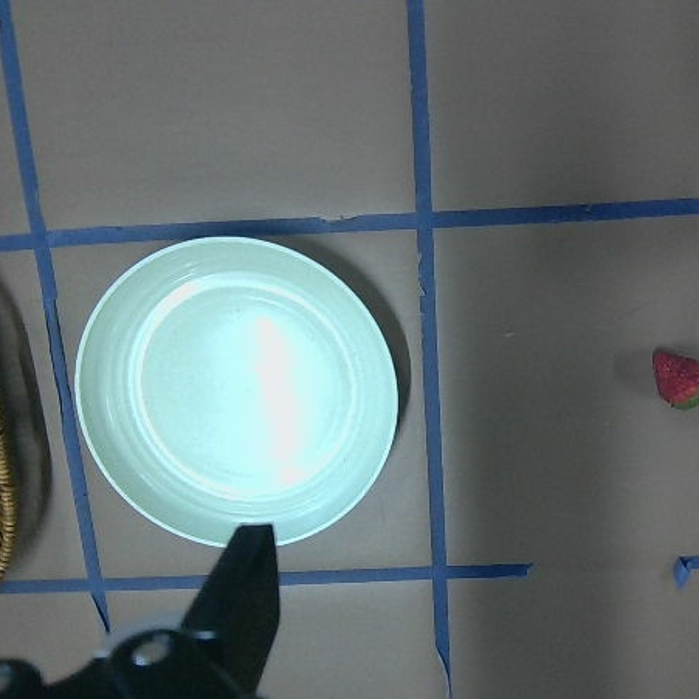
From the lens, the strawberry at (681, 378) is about 17.2 inches away.
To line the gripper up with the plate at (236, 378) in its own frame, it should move 5.8 inches to the left and 1.2 inches down.
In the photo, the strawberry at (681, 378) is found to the right of the gripper.
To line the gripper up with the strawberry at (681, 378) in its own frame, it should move 5.0 inches to the right and 1.0 inches down.
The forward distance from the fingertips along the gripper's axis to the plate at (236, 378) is 11.6 inches.
